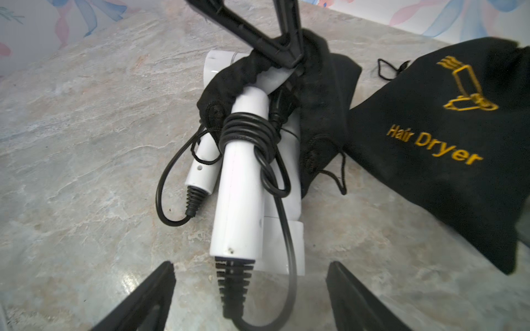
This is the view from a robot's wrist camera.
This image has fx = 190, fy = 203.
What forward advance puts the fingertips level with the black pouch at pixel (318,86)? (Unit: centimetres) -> 9.9
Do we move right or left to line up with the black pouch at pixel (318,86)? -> right
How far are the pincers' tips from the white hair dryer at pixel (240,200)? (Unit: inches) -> 1.6
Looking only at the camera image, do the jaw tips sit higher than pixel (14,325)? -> yes
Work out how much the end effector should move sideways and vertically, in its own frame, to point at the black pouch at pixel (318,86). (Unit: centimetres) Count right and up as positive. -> [5.2, 7.4]
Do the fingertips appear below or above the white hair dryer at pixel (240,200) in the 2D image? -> below
